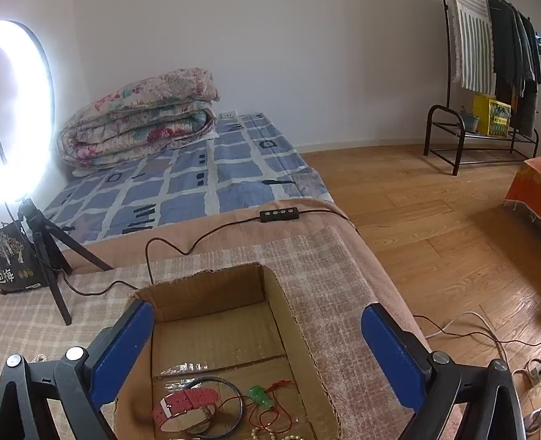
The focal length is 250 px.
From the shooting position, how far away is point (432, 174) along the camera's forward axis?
4.072 feet

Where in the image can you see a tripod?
(43, 233)

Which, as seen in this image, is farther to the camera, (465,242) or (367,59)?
(367,59)

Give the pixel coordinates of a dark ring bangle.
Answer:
(237, 398)

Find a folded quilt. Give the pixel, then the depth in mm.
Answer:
[138,119], 856 mm

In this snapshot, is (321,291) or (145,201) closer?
(321,291)

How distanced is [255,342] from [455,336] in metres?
0.612

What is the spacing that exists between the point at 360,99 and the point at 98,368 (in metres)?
1.741

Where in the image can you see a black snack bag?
[7,262]

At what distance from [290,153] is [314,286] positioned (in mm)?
537

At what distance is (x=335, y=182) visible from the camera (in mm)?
1239

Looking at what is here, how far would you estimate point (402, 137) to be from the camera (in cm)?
162.7

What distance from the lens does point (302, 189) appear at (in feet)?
1.848

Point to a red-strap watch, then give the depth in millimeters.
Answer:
(183, 408), 149 millimeters

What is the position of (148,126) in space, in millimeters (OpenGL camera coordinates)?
(-492, 387, -895)

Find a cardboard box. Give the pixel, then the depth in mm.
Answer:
[286, 312], 230 mm

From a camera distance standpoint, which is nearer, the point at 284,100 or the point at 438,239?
the point at 438,239

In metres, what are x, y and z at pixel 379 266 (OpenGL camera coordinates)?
(0.169, -0.070, -0.358)

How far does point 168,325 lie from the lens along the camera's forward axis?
0.915 ft

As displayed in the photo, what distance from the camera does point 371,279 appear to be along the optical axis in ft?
1.079

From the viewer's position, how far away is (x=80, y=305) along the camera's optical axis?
0.309 meters

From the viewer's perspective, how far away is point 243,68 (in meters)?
1.243

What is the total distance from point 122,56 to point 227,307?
4.923 feet
